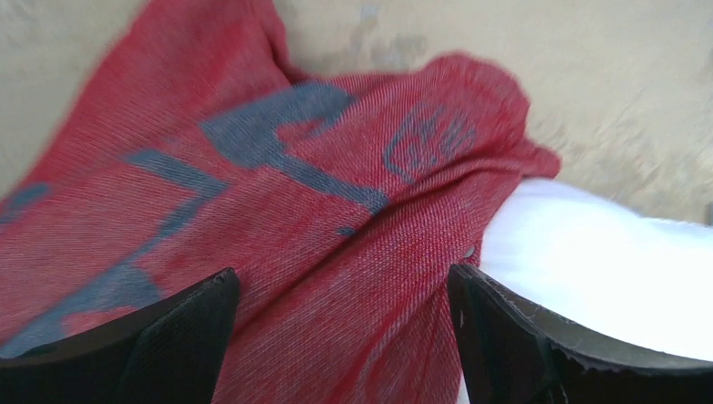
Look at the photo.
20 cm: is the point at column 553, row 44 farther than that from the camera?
Yes.
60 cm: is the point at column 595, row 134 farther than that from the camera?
No.
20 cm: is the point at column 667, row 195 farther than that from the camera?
Yes.
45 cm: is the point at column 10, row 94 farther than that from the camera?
No.
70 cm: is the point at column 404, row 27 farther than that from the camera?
No.
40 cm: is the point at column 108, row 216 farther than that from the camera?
No.
